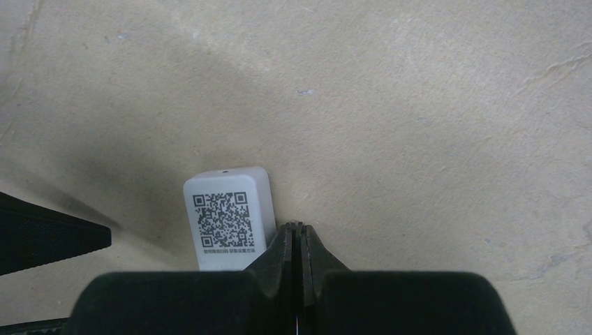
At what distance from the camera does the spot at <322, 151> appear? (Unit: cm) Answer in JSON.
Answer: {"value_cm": 14.8}
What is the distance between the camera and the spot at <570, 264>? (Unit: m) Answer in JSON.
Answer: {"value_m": 0.152}
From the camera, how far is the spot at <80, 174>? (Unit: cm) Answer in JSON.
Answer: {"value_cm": 15.7}
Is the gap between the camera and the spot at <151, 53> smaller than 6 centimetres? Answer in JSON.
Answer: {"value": false}
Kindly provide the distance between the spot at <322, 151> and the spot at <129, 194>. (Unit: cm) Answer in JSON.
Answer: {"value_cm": 10.3}
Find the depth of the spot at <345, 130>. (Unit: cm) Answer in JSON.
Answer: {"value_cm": 14.5}
